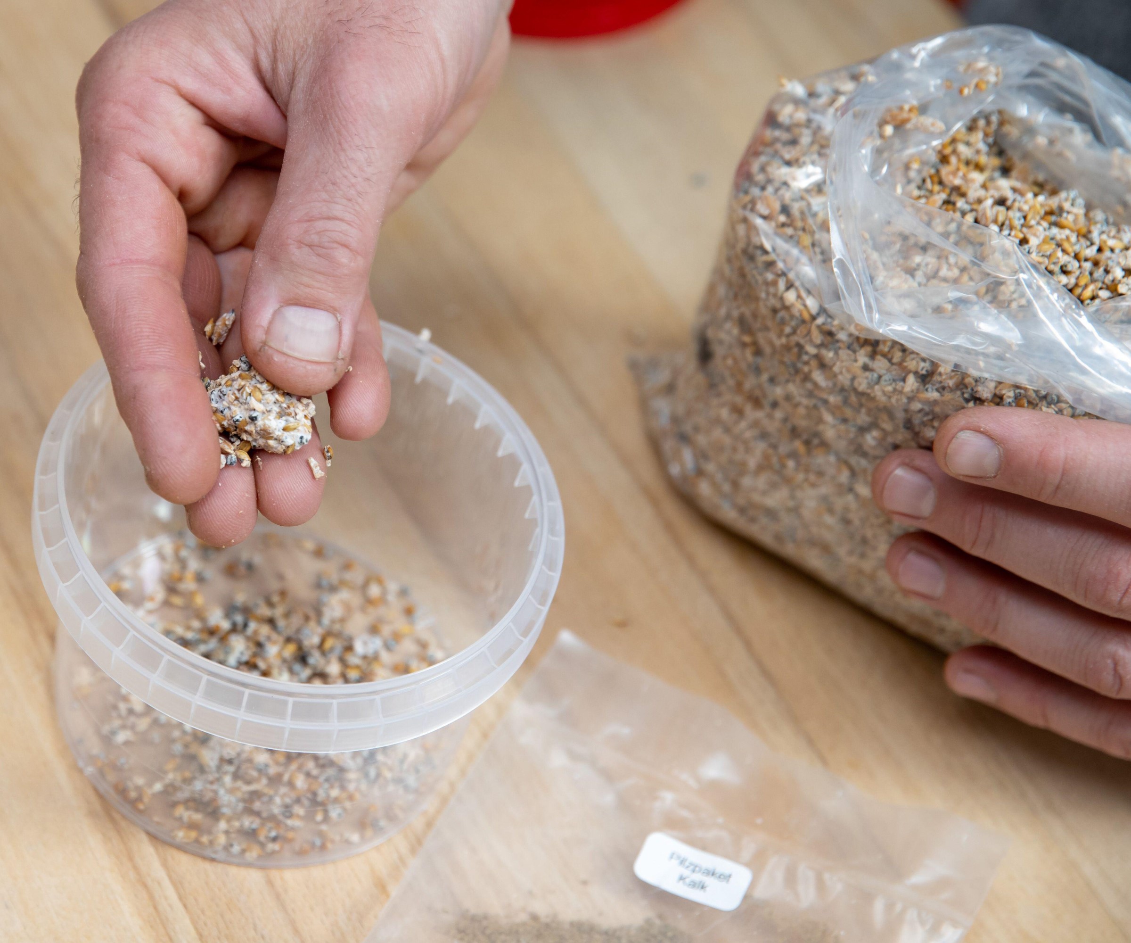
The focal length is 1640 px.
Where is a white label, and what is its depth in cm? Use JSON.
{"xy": [691, 873], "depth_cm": 39.5}
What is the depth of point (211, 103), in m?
0.381
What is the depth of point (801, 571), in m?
0.458
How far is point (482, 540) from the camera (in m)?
0.426
